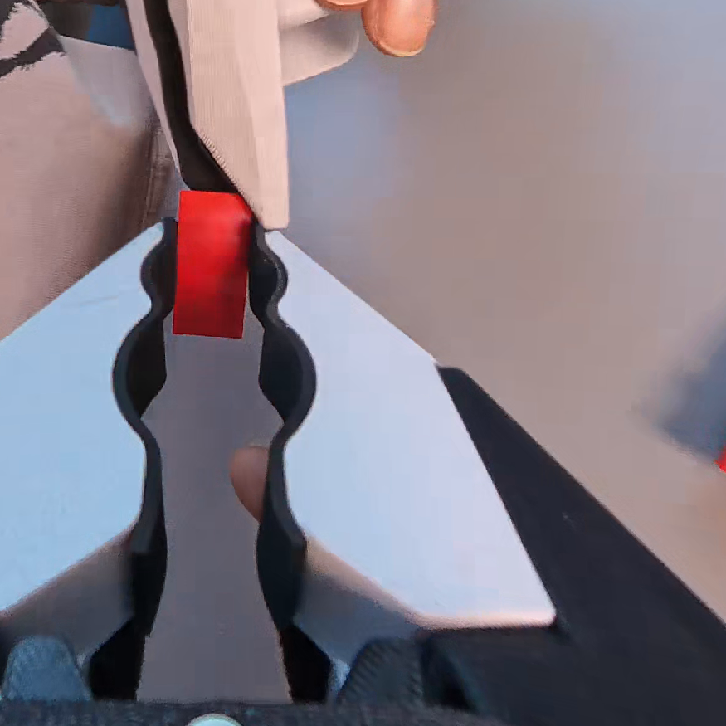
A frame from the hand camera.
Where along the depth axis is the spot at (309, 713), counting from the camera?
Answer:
6 centimeters
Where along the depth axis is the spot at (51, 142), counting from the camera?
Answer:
25 centimeters
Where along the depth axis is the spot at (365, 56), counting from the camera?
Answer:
25 centimeters
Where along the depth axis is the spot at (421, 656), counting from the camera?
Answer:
7 centimeters
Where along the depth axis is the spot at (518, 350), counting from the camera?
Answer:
19 centimeters
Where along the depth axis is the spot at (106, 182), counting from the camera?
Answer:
25 centimeters
